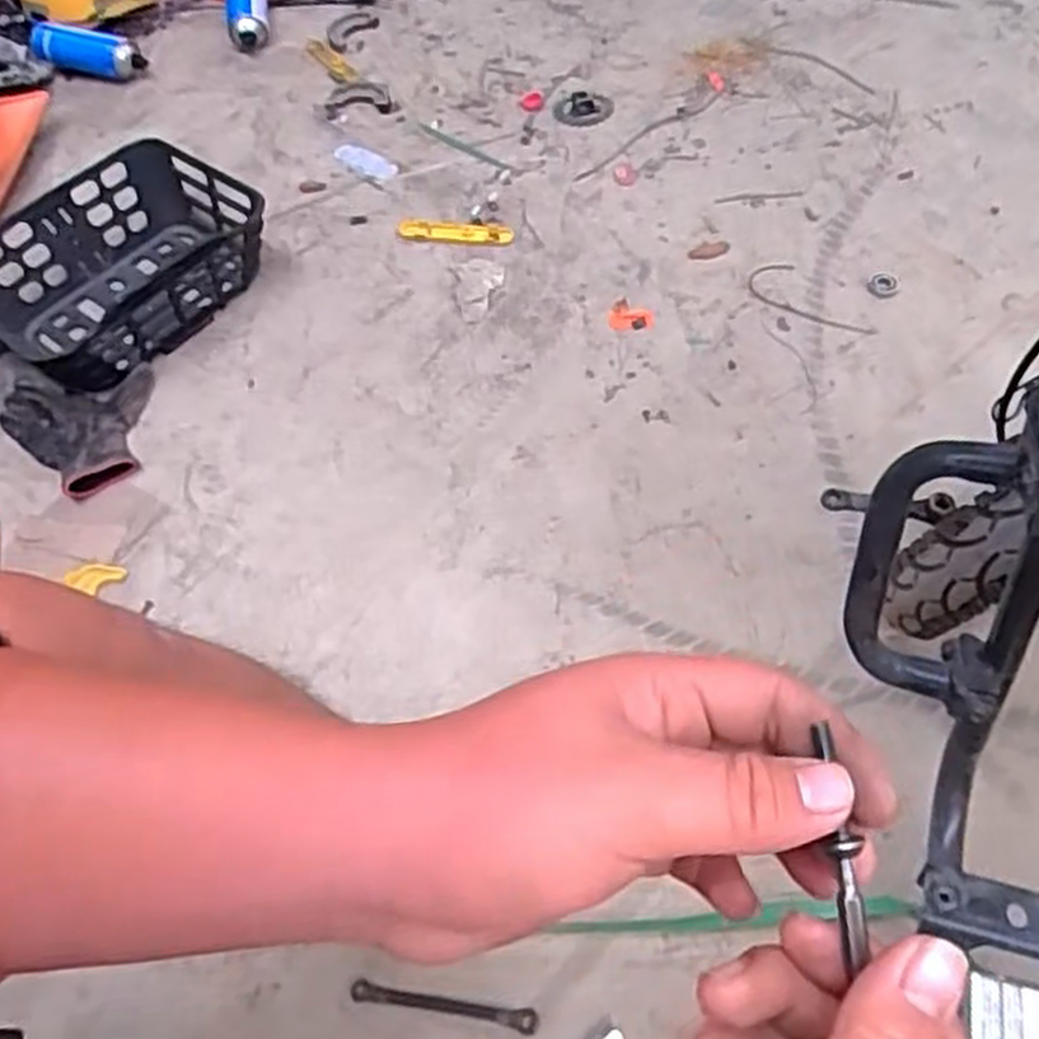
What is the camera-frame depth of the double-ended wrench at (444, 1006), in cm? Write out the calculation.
Opposite edges: (349, 990), (539, 1024)
Real span parallel to the image plane ≈ 14.2 cm
Apparent span = √((539 − 349)² + (1024 − 990)²) = 193 px
Focal length ≈ 940 px
Depth = focal length × real span ÷ apparent span = 940 × 14.2 ÷ 193 = 69.2 cm
